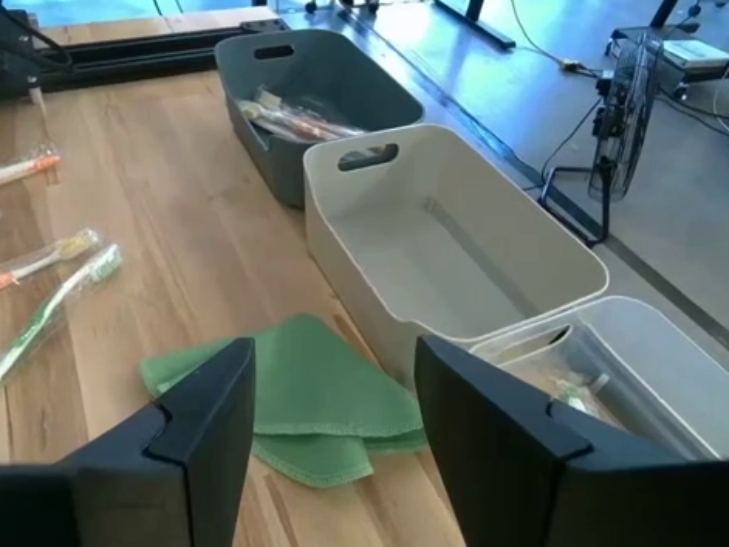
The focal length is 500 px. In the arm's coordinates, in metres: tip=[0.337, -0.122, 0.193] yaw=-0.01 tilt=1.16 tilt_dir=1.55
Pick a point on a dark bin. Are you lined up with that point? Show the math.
Dark bin: at (294, 121)
Where the gripper would land if lowered vertically: below the picture
Offset right in the picture ≈ -0.009 m
Offset up in the picture ≈ 0.405 m
Picture right, in the arm's axes = (cos(yaw), sin(yaw)) = (cos(-0.01), sin(-0.01)) = (1.000, -0.010)
Picture up, in the arm's axes = (-sin(yaw), cos(yaw)) = (0.010, 1.000)
Move = offset right × picture right + offset up × picture up = -0.009 × (1.000, -0.010) + 0.405 × (0.010, 1.000) = (-0.005, 0.405) m
New position = tip + move = (0.337, -0.122) + (-0.005, 0.405) = (0.332, 0.283) m
Length of the move = √((-0.005)² + 0.405²) = 0.405 m
Lined up (within 0.02 m)? 0.405 ≥ 0.02, so no
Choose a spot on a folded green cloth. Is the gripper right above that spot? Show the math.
Folded green cloth: at (310, 395)
Where the gripper would land if lowered vertically: below the picture
Offset right in the picture ≈ 0.004 m
Offset up in the picture ≈ 0.102 m
Picture right, in the arm's axes = (cos(yaw), sin(yaw)) = (cos(-0.01), sin(-0.01)) = (1.000, -0.010)
Picture up, in the arm's axes = (-sin(yaw), cos(yaw)) = (0.010, 1.000)
Move = offset right × picture right + offset up × picture up = 0.004 × (1.000, -0.010) + 0.102 × (0.010, 1.000) = (0.005, 0.102) m
New position = tip + move = (0.337, -0.122) + (0.005, 0.102) = (0.342, -0.020) m
Length of the move = √(0.005² + 0.102²) = 0.102 m
Lined up (within 0.02 m)? 0.102 ≥ 0.02, so no
